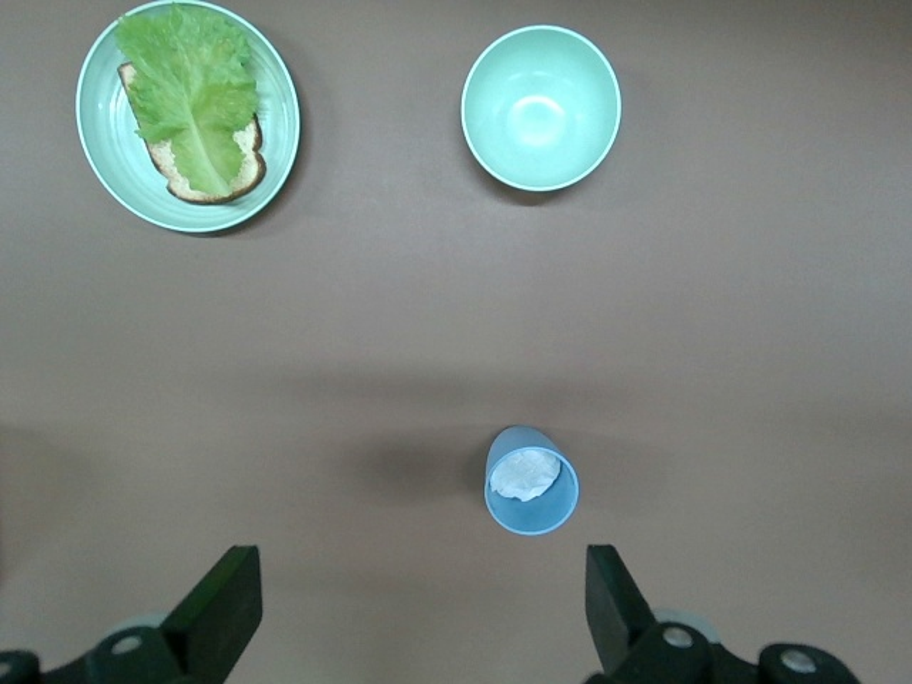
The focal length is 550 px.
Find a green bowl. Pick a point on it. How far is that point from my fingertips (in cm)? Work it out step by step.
Where the fingertips would meet: pixel (425, 557), depth ~ 16.4 cm
Green bowl: pixel (539, 93), depth ~ 49.4 cm
Ahead = object depth - fingertip depth = 49.4 - 16.4 = 33.0 cm
Right of the fingertips ~ 8.1 cm
Down from the fingertips ~ -29.1 cm
Distance = sqrt(ahead**2 + right**2 + down**2) = sqrt(33.0**2 + 8.1**2 + (-29.1)**2) = 44.7 cm
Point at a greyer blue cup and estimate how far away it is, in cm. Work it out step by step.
Location: (539, 516)
Edges: (494, 516), (558, 451)
Size in the image = sqrt((558 - 494)**2 + (516 - 451)**2) = 91 px
Real size ~ 8.7 cm
Depth = focal length * real size / size in the image = 550 * 8.7 / 91 = 52.6 cm
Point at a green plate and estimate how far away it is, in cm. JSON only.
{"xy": [116, 150], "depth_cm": 50.3}
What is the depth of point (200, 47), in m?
0.472
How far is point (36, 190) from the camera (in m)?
0.519
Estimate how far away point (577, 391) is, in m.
0.552
